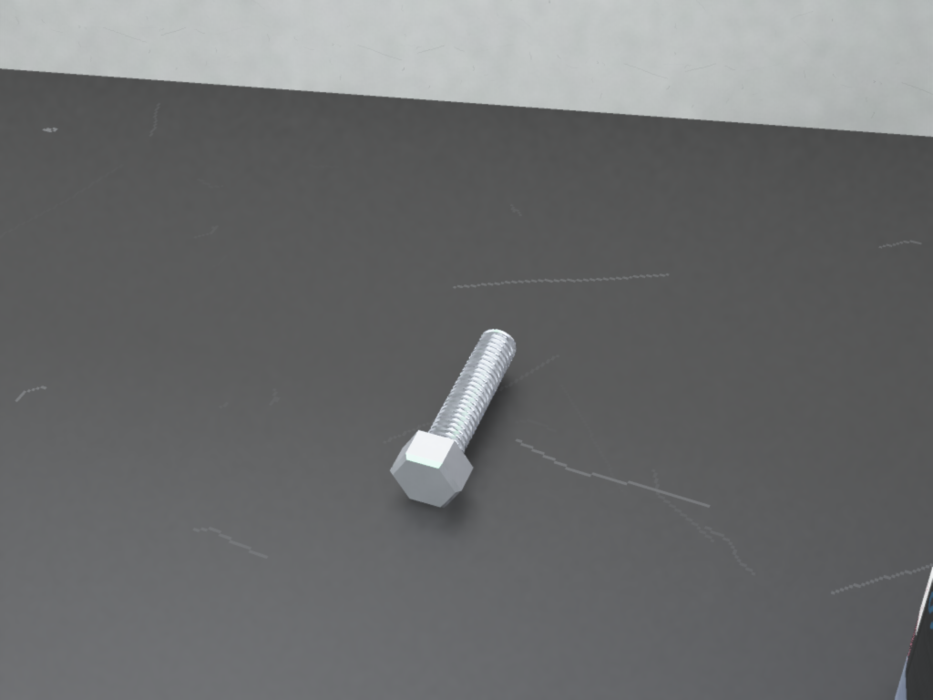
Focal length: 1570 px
camera to the spot at pixel (771, 566) distance pls
Use meters. Answer: 0.282
please estimate depth for the bolt at (443, 448)
Use meters. Answer: 0.288
Estimate depth: the spot at pixel (858, 432). Use meters. Answer: 0.306
How far is the spot at pixel (858, 432) away from the bolt at (443, 448) (meters)? Answer: 0.083
How far is the spot at pixel (230, 110) from me, looking through this camera (meters)? Answer: 0.389
Checking: how far is the spot at pixel (477, 398) from the spot at pixel (230, 110) (meters)? Answer: 0.126
Camera-wise, the spot at pixel (408, 36) or the spot at pixel (477, 398), which is closer? Answer: spot at pixel (477, 398)
How far is it from the spot at pixel (771, 566) over to the spot at pixel (349, 542) (meters)? Answer: 0.077
